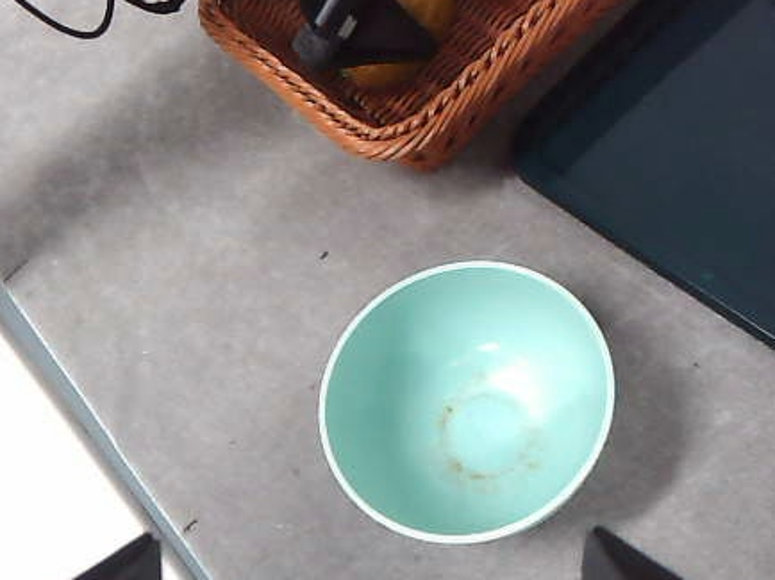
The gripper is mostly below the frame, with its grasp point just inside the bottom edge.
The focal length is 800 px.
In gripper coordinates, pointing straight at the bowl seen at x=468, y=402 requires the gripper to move down.
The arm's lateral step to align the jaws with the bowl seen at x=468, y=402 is 1.8 inches to the right.
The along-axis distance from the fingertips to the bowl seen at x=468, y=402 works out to 9.5 inches.
